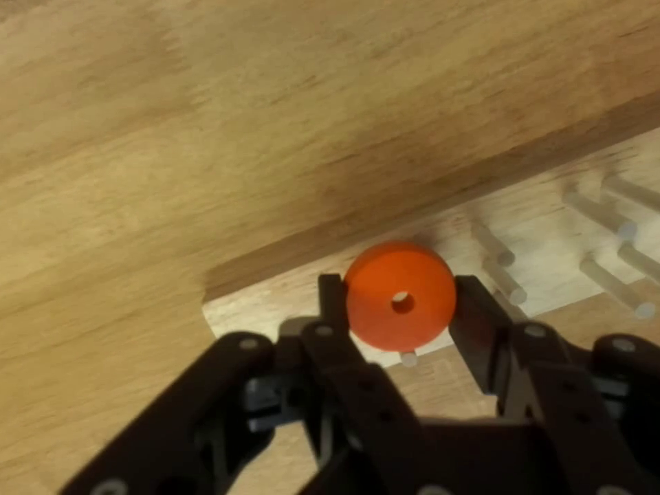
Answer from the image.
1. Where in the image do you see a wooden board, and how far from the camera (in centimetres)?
x=249, y=305, 19.4 cm
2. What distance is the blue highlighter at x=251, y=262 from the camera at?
I can't see the blue highlighter here.
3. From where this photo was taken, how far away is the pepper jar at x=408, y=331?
I can't answer that: there isn't a pepper jar in the photo.
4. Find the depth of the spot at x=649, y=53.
Its depth is about 18.0 cm.
